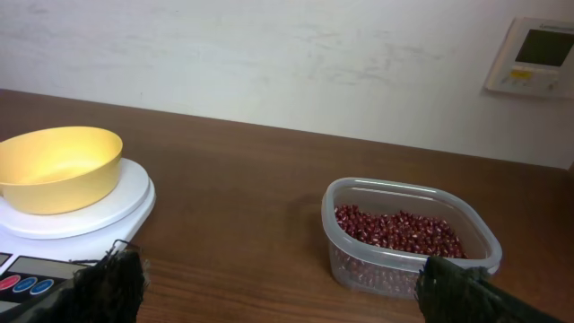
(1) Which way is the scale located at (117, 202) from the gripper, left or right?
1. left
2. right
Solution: 1. left
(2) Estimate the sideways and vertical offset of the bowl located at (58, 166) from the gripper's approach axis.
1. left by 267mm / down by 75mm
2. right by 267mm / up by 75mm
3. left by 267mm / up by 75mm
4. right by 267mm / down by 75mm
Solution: 1. left by 267mm / down by 75mm
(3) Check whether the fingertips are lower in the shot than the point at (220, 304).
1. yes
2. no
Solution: 2. no
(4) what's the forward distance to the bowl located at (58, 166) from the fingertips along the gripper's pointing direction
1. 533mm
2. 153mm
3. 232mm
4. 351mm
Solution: 3. 232mm
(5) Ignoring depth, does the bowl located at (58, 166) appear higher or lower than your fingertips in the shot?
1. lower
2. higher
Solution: 2. higher
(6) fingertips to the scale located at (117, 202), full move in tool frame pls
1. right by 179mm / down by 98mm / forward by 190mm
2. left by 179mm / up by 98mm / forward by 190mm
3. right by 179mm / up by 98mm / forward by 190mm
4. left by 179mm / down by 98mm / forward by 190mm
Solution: 4. left by 179mm / down by 98mm / forward by 190mm
